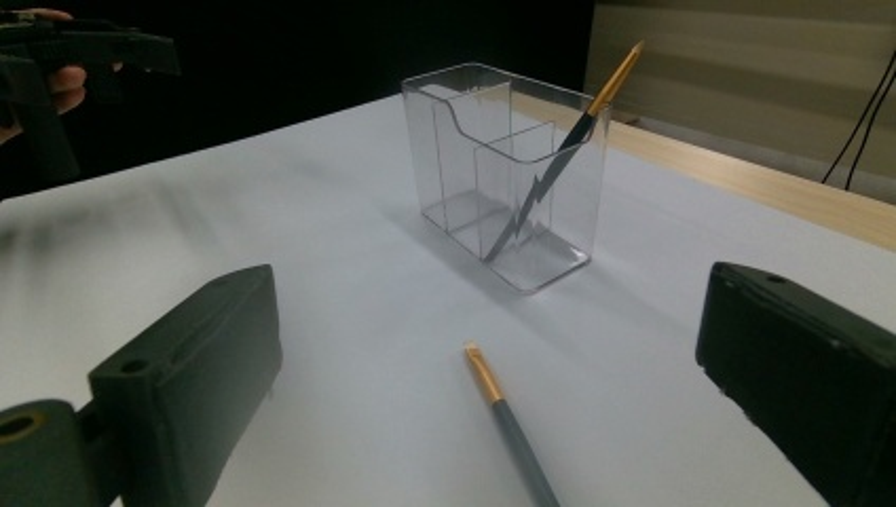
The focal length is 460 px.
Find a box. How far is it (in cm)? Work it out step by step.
Position in the image: (493, 121)
Endpoints: (486, 264), (509, 73)
Size in the image = √((509 − 486)² + (264 − 73)²) = 192 px
Actual size ≈ 12.1 cm
Depth = focal length × actual size / size in the image = 460 × 12.1 / 192 = 29.0 cm
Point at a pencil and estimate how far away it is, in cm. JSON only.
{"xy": [535, 480], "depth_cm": 17.7}
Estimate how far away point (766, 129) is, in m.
1.24
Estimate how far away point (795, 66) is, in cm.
113.4
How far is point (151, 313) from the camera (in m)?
0.29
